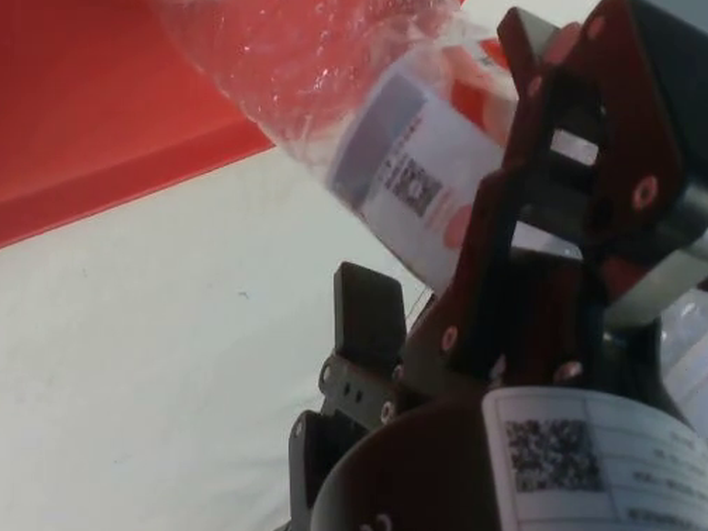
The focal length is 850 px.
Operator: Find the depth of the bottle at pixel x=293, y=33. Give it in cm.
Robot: 24.5 cm
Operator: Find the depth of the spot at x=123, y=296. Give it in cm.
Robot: 43.9 cm
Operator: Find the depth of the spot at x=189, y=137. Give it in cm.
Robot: 37.2 cm
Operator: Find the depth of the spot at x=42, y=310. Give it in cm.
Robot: 39.9 cm
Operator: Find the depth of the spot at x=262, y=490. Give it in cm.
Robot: 92.3 cm
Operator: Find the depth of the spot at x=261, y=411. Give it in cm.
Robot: 72.6 cm
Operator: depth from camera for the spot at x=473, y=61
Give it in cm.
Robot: 23.2 cm
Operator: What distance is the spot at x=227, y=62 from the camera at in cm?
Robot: 26.3 cm
